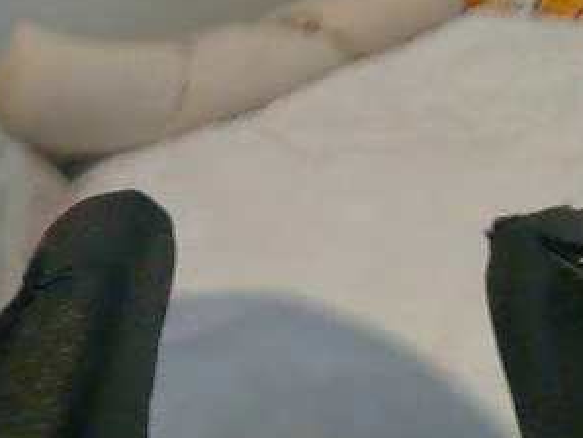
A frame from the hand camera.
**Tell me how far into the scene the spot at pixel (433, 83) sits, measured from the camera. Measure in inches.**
41.0

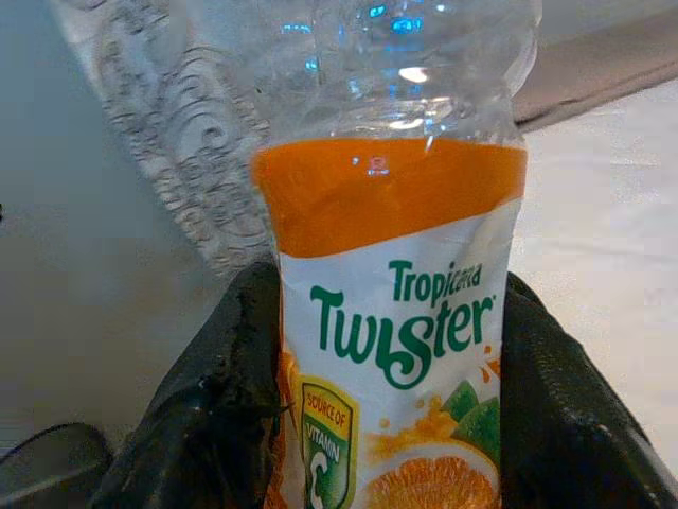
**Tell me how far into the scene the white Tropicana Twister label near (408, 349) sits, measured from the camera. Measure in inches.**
2.3

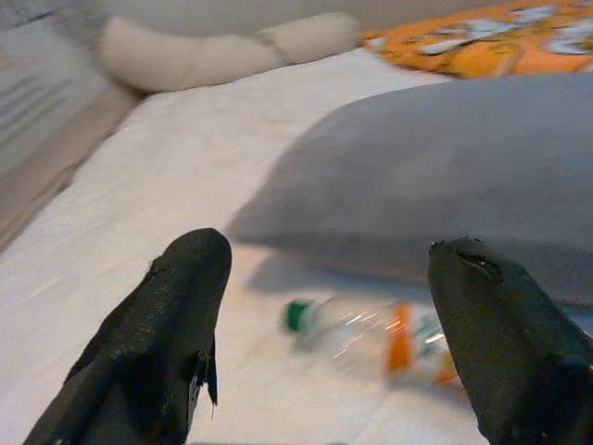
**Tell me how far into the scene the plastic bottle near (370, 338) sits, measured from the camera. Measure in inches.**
12.9

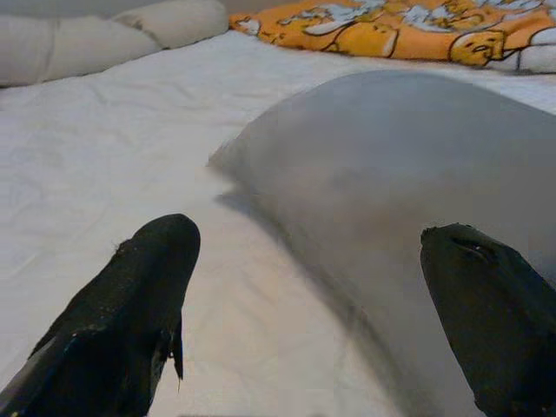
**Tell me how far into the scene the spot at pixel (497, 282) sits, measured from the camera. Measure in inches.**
2.8

